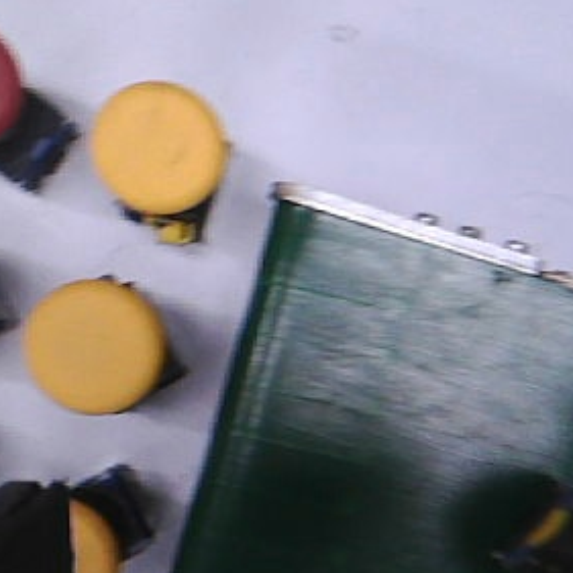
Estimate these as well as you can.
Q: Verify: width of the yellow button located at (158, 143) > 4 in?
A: no
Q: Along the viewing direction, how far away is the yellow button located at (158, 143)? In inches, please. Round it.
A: The camera is 11 in from the yellow button located at (158, 143).
